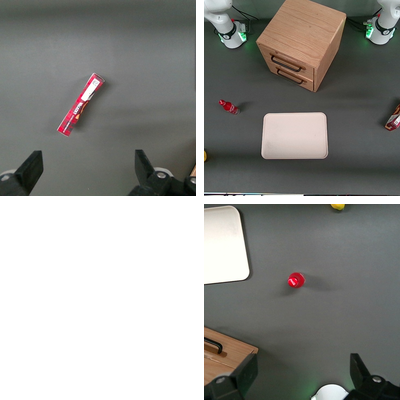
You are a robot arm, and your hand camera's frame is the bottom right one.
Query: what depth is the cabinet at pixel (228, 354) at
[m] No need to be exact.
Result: 0.58 m
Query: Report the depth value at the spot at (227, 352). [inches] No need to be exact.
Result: 23 in
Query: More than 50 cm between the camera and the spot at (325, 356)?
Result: yes
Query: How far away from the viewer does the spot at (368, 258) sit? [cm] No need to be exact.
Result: 59 cm
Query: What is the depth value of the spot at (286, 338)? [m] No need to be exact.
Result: 0.67 m
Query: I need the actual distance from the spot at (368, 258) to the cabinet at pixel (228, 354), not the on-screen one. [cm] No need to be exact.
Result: 63 cm
